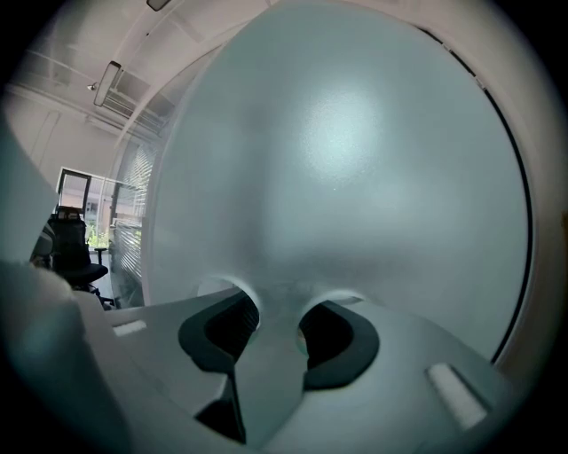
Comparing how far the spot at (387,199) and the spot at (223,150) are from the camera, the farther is the spot at (223,150).
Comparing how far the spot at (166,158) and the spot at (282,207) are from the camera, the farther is the spot at (166,158).
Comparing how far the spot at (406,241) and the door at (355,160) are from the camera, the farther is the door at (355,160).
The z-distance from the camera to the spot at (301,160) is 8.2in.
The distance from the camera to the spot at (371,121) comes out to 7.1in.
